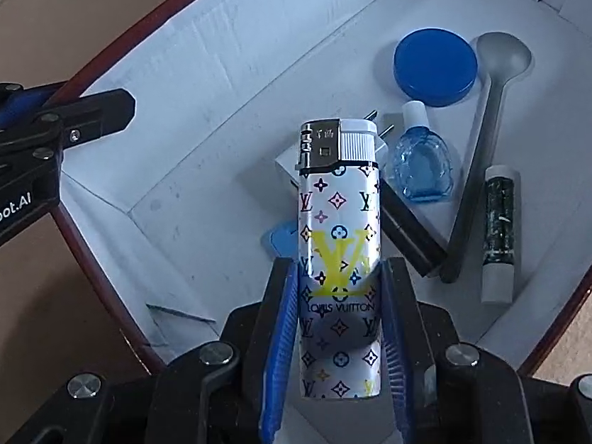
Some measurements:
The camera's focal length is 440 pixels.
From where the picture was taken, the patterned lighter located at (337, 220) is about 11.8 cm away.
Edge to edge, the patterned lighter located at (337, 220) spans 2.2 cm.
